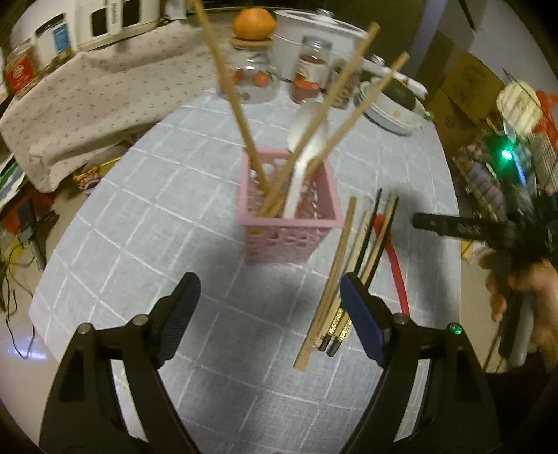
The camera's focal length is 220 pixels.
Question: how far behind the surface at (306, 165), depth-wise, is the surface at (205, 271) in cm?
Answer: The gap is 3.7 centimetres.

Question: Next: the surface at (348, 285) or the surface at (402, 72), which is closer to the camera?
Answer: The surface at (348, 285) is nearer the lens.

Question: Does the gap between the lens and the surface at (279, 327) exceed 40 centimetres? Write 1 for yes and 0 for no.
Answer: 0

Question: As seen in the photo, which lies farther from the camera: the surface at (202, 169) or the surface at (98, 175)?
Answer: It's the surface at (98, 175).

